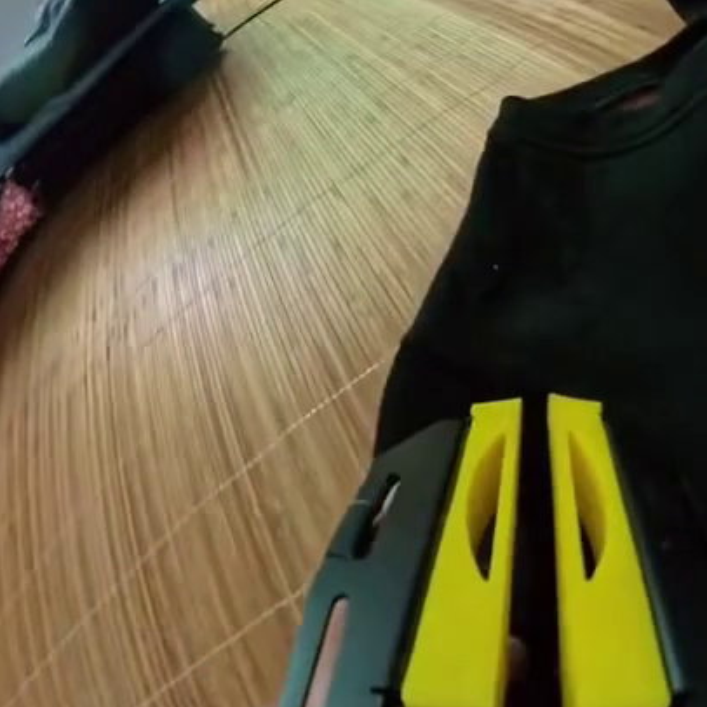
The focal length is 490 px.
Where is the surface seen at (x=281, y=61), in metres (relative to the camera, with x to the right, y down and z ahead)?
(-0.109, -0.345, 0.557)

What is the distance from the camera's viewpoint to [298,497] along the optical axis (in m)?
0.252

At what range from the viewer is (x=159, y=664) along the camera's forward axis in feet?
0.863

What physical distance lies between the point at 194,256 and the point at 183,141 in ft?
0.808

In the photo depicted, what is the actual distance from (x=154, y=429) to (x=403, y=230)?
218mm

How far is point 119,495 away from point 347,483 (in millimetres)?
207

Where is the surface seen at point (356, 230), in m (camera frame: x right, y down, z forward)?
(-0.001, -0.079, 0.322)

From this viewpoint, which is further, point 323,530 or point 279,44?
point 279,44

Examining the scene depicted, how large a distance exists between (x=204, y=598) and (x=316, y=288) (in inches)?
7.63

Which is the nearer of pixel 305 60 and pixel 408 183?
pixel 408 183

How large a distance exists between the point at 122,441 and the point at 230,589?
170 mm

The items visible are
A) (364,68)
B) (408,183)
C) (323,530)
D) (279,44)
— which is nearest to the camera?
(323,530)

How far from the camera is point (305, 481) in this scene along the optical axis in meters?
0.254

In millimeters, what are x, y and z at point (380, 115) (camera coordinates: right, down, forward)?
(11, -190, 380)

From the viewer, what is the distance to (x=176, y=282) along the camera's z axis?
0.420 m

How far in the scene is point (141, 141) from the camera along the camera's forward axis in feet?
2.247

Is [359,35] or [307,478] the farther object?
[359,35]

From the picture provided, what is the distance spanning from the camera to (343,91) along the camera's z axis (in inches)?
17.09

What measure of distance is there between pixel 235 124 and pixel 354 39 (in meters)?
0.152

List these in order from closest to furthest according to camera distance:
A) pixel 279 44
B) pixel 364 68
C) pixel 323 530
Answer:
pixel 323 530 < pixel 364 68 < pixel 279 44

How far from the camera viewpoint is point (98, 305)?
0.502 metres

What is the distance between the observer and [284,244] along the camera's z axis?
1.174 ft

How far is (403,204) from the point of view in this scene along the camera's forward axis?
31.0cm
